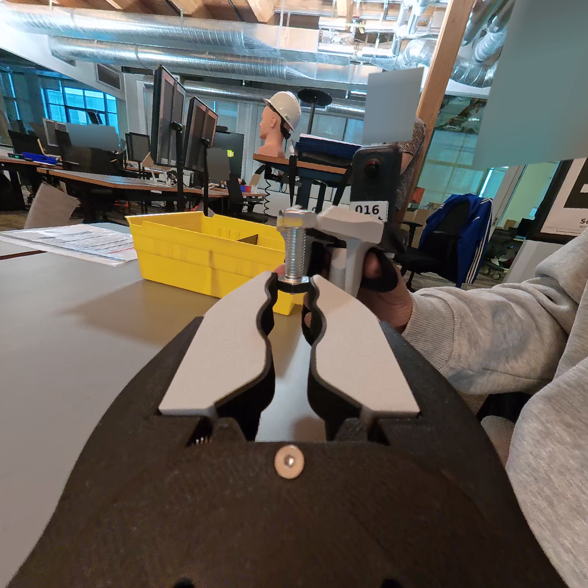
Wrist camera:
How far is the spot at pixel 141,61 from where the picture was taken?
[A] 4642 mm
[B] 2680 mm
Answer: A
The spot at pixel 73,323 is how far from the camera?
[A] 564 mm
[B] 147 mm
[C] 75 mm
[D] 288 mm
Answer: D
please estimate depth for the spot at pixel 273,1
[A] 841 mm
[B] 3498 mm
[C] 1715 mm
Answer: B
Please estimate how far the spot at pixel 243,342 lies from the spot at pixel 62,341.
[A] 818 mm
[B] 483 mm
[C] 285 mm
Answer: C
In this picture, how far from the camera is the spot at pixel 574,393?
[A] 280 mm
[B] 422 mm
[C] 185 mm
[D] 636 mm
Answer: C
